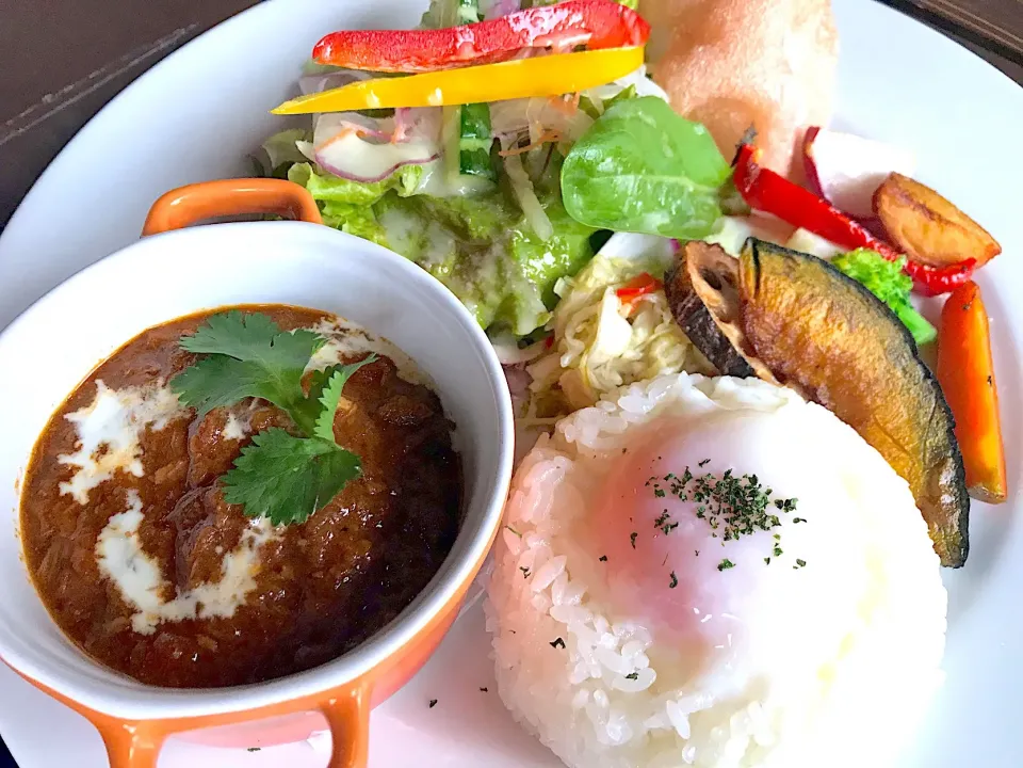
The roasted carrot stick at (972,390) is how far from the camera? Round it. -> 26 cm
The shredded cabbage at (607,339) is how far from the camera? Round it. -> 28 cm
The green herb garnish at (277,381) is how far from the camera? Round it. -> 22 cm
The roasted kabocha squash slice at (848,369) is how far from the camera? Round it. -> 27 cm
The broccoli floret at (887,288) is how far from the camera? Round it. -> 27 cm
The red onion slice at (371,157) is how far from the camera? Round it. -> 27 cm
